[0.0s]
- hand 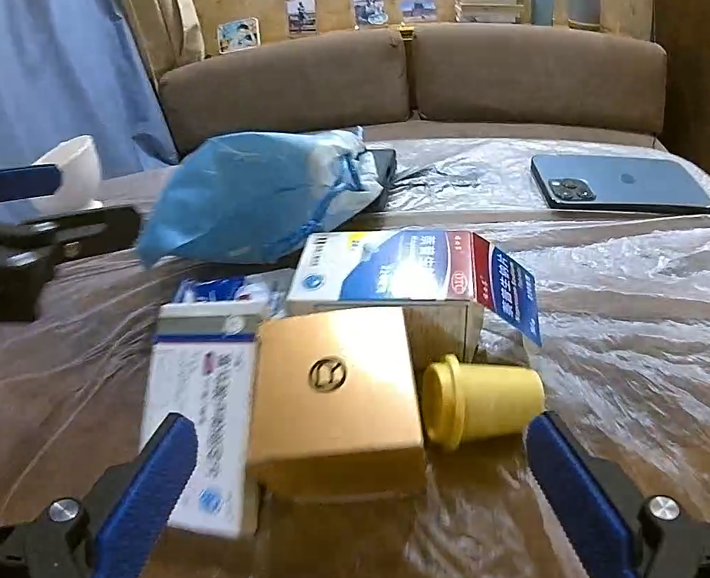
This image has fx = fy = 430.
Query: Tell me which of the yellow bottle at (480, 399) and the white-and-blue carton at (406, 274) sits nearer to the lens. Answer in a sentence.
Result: Measured from the camera, the closer of the yellow bottle at (480, 399) and the white-and-blue carton at (406, 274) is the yellow bottle.
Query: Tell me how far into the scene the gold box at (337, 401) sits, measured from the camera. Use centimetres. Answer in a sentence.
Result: From the lens, the gold box at (337, 401) is about 13.0 cm away.
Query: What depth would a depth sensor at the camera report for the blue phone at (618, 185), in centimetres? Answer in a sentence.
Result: The picture puts the blue phone at (618, 185) at a depth of 25.6 cm.
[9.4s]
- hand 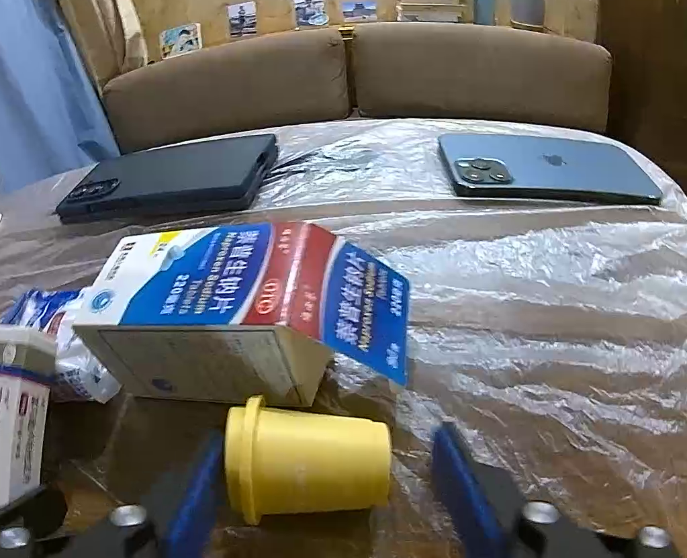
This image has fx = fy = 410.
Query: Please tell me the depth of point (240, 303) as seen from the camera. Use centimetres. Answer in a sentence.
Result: Point (240, 303) lies at roughly 10.6 cm from the camera.
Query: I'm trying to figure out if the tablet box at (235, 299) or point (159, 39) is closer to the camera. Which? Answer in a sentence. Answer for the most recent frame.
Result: When the tablet box at (235, 299) and point (159, 39) are compared by distance to the camera, the closer is the tablet box at (235, 299).
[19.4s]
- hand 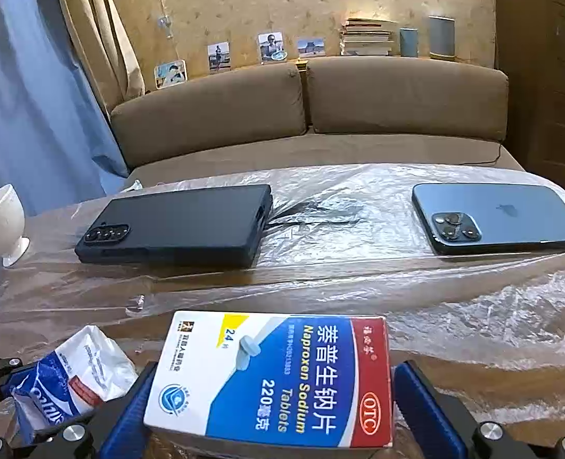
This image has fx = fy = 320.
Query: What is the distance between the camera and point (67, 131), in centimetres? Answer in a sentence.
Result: In camera coordinates, point (67, 131) has a depth of 106.3 cm.
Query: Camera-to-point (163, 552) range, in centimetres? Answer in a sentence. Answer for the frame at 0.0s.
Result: The camera sees point (163, 552) at a depth of 13.8 cm.
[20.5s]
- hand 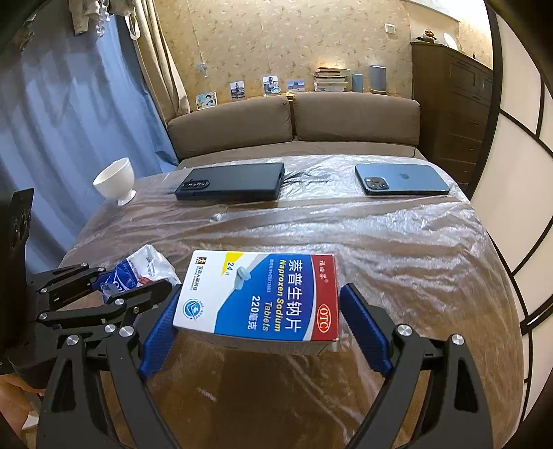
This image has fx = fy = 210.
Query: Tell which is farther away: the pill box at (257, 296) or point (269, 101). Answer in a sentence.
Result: Between the pill box at (257, 296) and point (269, 101), the more distant from the lens is point (269, 101).
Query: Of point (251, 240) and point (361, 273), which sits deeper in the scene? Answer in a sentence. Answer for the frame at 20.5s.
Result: In terms of distance to the camera, between point (251, 240) and point (361, 273) the larger belongs to point (251, 240).
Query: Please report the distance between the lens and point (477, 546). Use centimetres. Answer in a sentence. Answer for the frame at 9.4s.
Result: Point (477, 546) has a depth from the camera of 6.8 cm.
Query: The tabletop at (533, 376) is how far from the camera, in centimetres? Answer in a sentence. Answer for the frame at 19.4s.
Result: The z-distance from the camera to the tabletop at (533, 376) is 10.4 cm.
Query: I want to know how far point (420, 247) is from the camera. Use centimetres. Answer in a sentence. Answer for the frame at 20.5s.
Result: In camera coordinates, point (420, 247) has a depth of 17.1 cm.
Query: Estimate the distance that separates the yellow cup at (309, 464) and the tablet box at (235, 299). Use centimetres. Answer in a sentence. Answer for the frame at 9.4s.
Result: The yellow cup at (309, 464) and the tablet box at (235, 299) sit about 4.6 cm from each other.
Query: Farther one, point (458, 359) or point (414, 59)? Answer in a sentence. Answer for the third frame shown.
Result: Of point (458, 359) and point (414, 59), the more remote from the camera is point (414, 59).
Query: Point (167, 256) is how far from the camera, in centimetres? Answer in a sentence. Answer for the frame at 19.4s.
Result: Along the camera's viewing axis, point (167, 256) is 19.7 cm out.
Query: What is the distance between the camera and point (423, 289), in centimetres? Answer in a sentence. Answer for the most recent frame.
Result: Point (423, 289) is at a depth of 14.3 cm.
